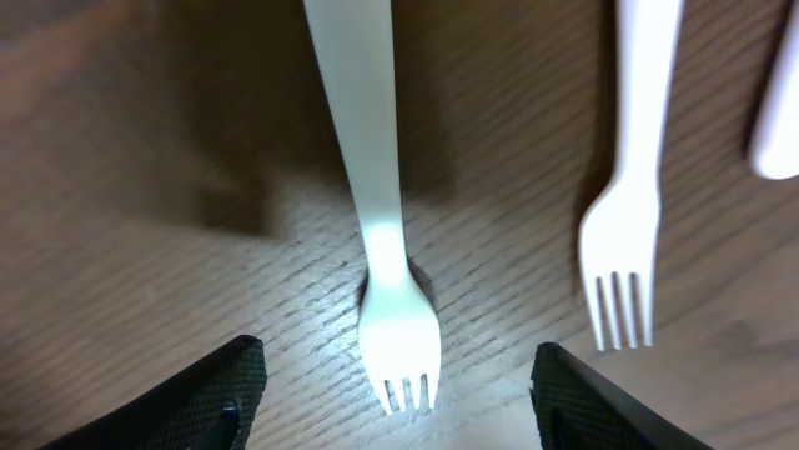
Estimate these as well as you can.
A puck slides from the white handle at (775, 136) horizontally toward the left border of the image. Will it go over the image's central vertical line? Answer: yes
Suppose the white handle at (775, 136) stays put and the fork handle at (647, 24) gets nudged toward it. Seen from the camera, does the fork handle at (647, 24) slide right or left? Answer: right
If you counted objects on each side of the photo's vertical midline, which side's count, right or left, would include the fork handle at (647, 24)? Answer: right
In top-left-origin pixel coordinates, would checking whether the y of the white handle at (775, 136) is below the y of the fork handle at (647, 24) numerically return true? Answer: no
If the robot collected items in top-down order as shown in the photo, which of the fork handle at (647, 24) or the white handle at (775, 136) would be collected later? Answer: the white handle
